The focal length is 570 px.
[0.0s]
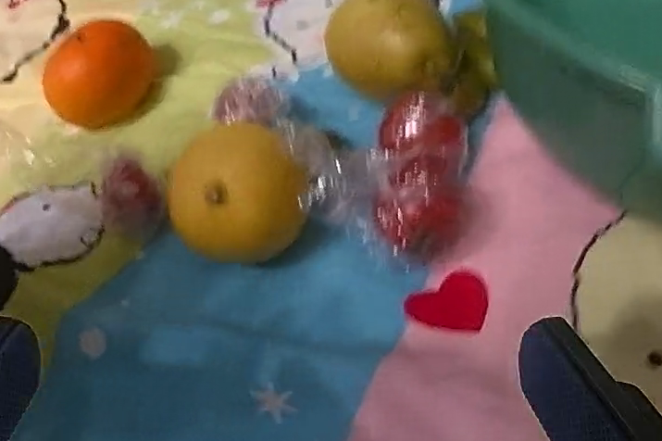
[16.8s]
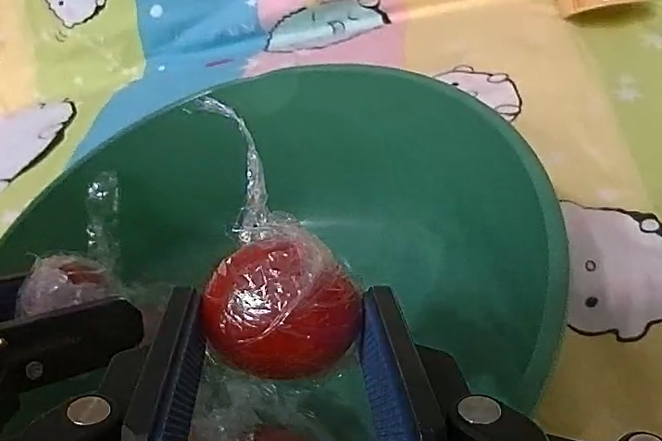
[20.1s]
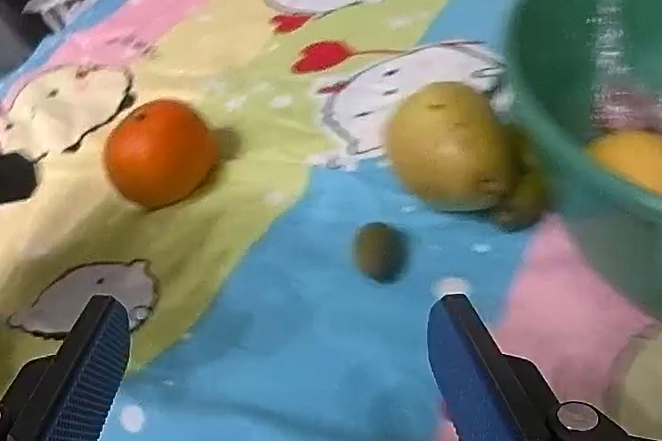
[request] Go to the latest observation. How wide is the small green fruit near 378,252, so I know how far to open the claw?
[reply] My estimate is 24 mm.
